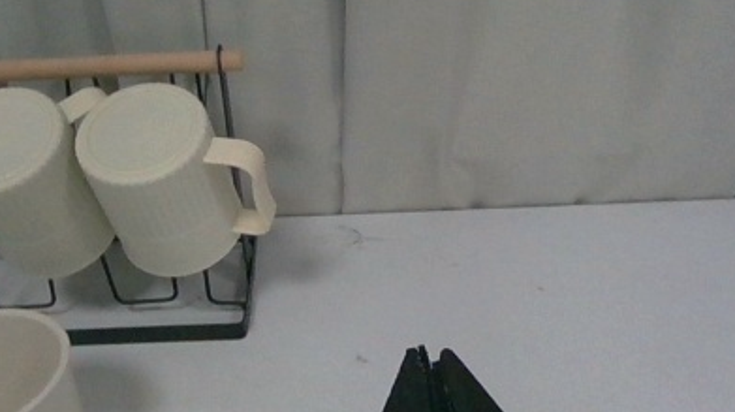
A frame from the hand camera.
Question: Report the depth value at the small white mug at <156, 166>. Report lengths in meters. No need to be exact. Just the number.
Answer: 0.40

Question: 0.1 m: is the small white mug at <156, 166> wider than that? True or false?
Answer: false

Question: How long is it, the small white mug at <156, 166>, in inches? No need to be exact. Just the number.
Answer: 5

